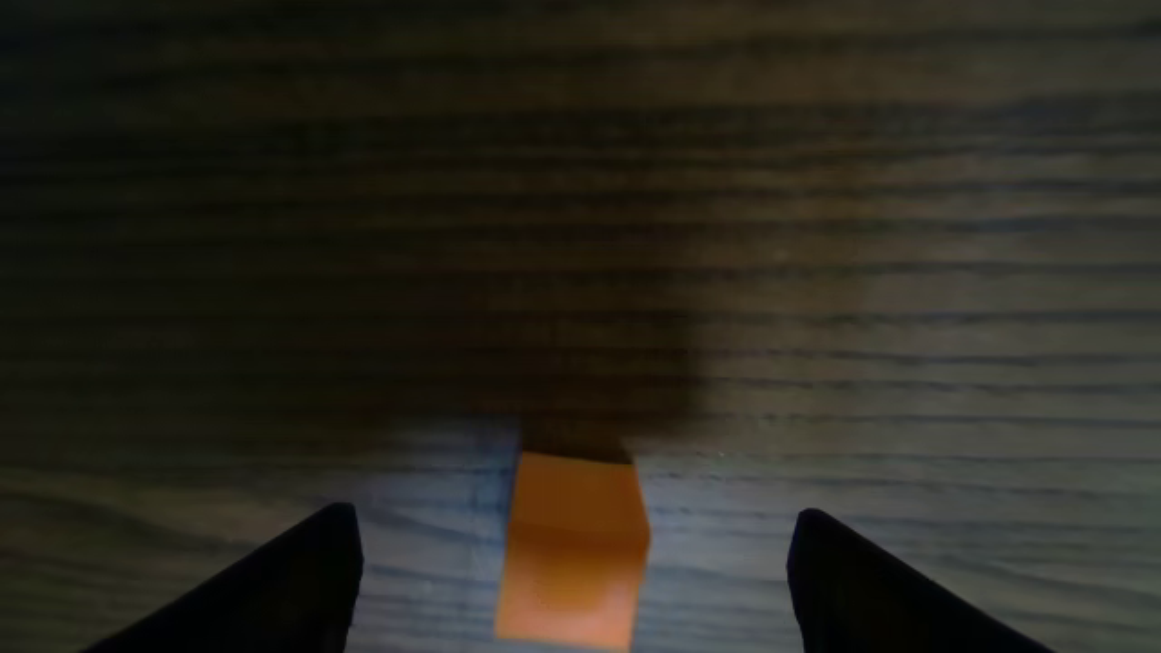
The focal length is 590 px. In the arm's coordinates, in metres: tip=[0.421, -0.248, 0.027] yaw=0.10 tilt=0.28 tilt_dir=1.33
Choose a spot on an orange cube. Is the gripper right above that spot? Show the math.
Orange cube: pixel (575, 552)
Spot straight below the gripper: (567, 514)
Offset right in the picture ≈ 0.001 m
Offset up in the picture ≈ -0.005 m
Picture right, in the arm's axes = (cos(yaw), sin(yaw)) = (cos(0.10), sin(0.10)) = (0.995, 0.100)
Picture up, in the arm's axes = (-sin(yaw), cos(yaw)) = (-0.100, 0.995)
Move = offset right × picture right + offset up × picture up = 0.001 × (0.995, 0.100) + (-0.005) × (-0.100, 0.995) = (0.001, -0.005) m
Goal = tip + move = (0.421, -0.248) + (0.001, -0.005) = (0.422, -0.253) m
Length of the move = √(0.001² + (-0.005)²) = 0.005 m
Lined up (within 0.02 m)? 0.005 < 0.02, so yes
